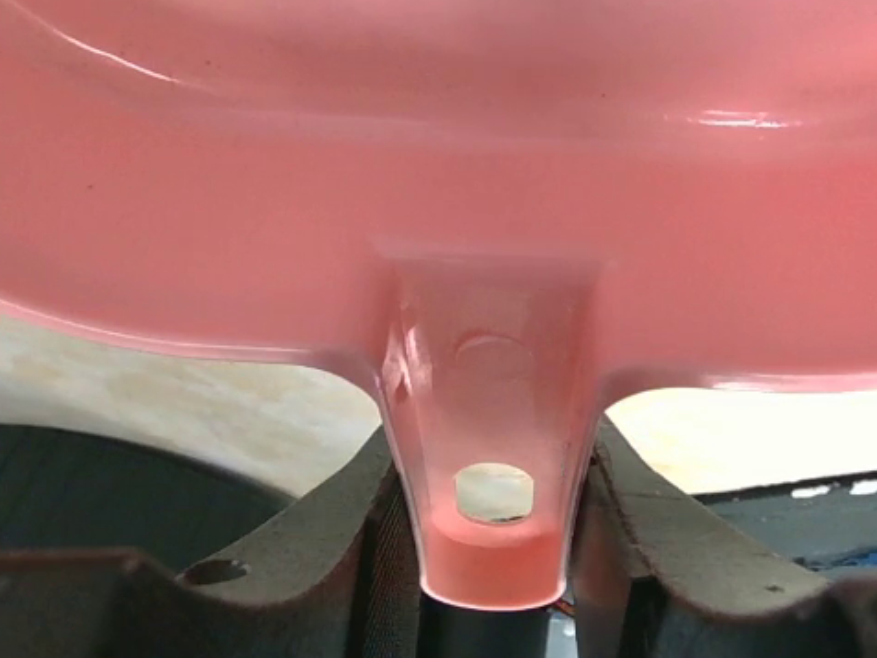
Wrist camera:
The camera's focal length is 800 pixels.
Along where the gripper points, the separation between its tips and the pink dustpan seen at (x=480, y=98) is 0.7 cm.
